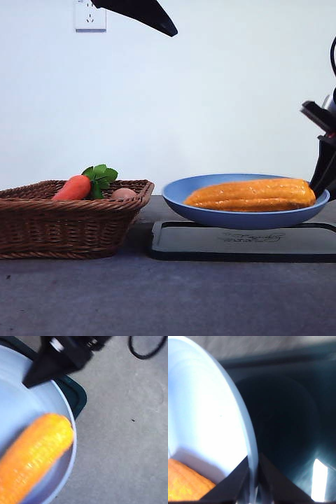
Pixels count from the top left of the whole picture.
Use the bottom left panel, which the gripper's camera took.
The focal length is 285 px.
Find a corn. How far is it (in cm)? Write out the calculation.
Position in the image: (25, 467)
Edges: (5, 453), (37, 482)
Size in pixels = √((37 - 5)² + (482 - 453)²) = 43 px
Physical size ≈ 4.6 cm
Depth = focal length · physical size / size in pixels = 285 · 4.6 / 43 = 30.5 cm
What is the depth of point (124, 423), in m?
0.442
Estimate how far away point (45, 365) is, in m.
0.309
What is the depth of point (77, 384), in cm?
42.7
